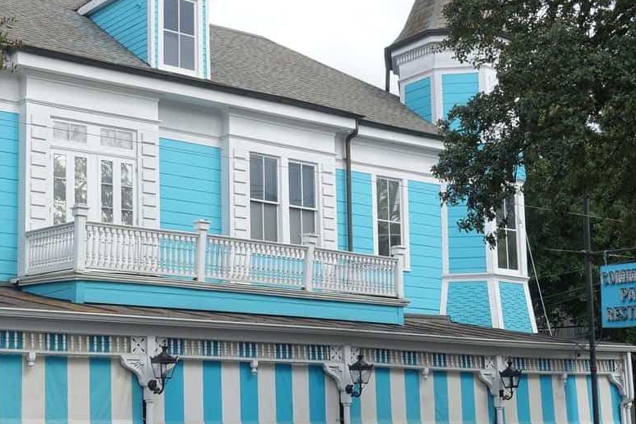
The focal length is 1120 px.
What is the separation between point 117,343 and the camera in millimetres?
15641

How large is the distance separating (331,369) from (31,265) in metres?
5.35

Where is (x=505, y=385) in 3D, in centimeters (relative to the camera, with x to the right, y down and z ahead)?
(344, 317, 2050)

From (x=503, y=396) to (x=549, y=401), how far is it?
1732 mm

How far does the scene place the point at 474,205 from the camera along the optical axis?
16350 mm

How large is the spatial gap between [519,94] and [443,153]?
5.52ft

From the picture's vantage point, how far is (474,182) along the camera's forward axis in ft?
53.4

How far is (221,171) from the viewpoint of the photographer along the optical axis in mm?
22180

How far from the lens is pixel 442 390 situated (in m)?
19.7

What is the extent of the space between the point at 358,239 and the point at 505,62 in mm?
8950

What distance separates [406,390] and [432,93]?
1027 cm

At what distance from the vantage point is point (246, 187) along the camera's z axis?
22266 millimetres

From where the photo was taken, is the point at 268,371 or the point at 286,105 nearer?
the point at 268,371

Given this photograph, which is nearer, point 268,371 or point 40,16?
point 268,371

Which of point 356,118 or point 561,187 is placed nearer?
point 561,187

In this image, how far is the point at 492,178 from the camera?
1599cm

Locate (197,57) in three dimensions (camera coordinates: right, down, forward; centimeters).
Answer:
(-241, -307, 2229)

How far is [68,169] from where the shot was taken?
19.8m

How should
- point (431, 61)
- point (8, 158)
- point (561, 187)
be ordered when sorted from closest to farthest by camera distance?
1. point (561, 187)
2. point (8, 158)
3. point (431, 61)

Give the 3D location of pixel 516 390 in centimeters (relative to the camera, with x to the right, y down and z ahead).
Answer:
(373, 337, 2107)

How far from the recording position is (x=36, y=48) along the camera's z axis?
1927 cm

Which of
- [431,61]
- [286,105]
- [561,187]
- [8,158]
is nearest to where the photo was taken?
[561,187]

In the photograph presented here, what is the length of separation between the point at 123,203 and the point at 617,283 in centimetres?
1015
